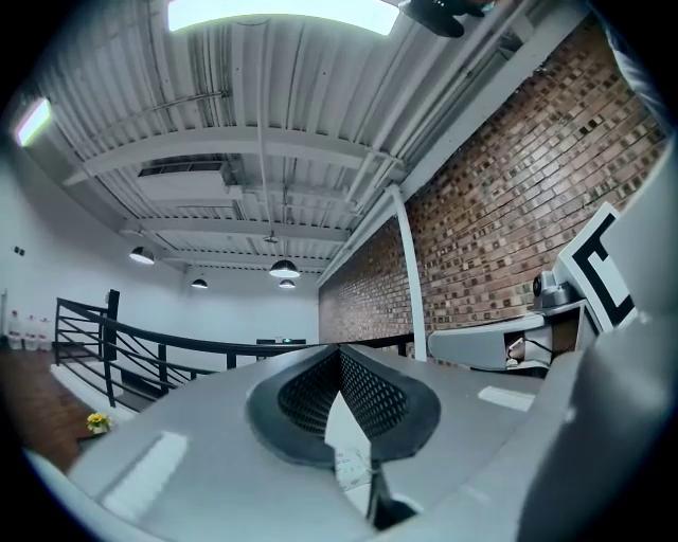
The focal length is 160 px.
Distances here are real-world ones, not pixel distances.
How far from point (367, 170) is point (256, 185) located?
1467mm

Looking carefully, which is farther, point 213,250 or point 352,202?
point 213,250

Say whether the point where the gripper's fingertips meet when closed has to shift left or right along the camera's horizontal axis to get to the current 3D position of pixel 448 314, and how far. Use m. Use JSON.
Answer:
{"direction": "right", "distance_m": 0.867}

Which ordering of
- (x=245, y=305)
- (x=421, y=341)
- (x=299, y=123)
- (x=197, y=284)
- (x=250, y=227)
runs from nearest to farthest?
(x=421, y=341), (x=299, y=123), (x=250, y=227), (x=197, y=284), (x=245, y=305)

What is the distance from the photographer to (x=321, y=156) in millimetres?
1429

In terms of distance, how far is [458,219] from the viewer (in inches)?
42.03

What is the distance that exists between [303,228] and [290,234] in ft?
0.995

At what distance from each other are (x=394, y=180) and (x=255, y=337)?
6.103 metres

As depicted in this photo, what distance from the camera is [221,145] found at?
3.669 ft

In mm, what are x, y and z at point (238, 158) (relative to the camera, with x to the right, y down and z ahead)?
(-1274, -1410, 1595)

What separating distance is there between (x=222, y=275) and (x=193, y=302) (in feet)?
4.994

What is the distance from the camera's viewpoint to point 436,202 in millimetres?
1268

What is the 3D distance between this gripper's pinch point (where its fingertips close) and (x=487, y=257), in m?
1.226

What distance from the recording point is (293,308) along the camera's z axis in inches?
227.47

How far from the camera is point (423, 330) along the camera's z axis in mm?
1189

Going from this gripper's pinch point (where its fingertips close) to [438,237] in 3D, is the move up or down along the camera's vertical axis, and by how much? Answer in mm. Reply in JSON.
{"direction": "up", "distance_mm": 330}

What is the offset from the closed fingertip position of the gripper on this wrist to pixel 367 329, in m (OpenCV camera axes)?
(0.434, 0.917, 2.325)

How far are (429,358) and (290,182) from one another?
2.721 meters

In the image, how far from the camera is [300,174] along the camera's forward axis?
2.006 metres

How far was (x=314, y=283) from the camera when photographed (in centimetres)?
627.3

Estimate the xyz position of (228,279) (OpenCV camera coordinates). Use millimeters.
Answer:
(-4159, 414, 5302)

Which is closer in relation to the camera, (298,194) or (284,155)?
(284,155)

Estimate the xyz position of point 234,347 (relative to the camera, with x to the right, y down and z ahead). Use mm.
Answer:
(-750, 567, 962)

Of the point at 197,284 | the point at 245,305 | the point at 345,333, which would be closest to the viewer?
the point at 345,333

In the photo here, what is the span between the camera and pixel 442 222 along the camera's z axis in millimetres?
1223

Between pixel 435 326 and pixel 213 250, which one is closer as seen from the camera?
pixel 435 326

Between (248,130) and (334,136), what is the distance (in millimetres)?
916
